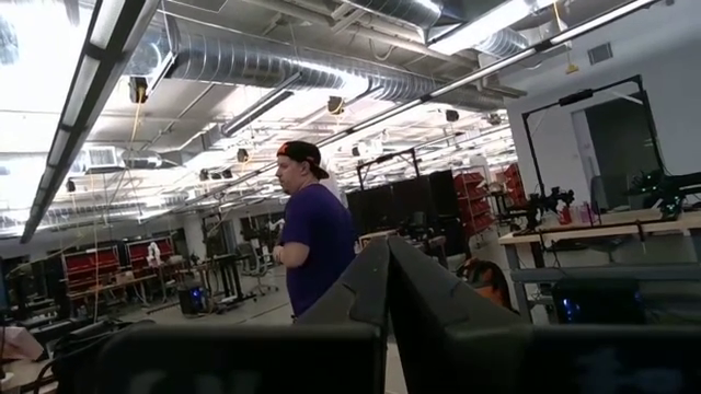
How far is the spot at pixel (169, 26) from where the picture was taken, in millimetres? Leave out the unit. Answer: 2553
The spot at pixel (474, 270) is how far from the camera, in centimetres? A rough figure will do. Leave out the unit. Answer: 334
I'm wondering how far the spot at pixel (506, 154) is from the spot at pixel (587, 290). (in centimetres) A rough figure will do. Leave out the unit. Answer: 398
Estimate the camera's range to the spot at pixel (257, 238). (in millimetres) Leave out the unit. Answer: 6005
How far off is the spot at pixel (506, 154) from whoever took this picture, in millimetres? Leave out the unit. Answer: 5988
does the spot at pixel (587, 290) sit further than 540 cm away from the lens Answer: no
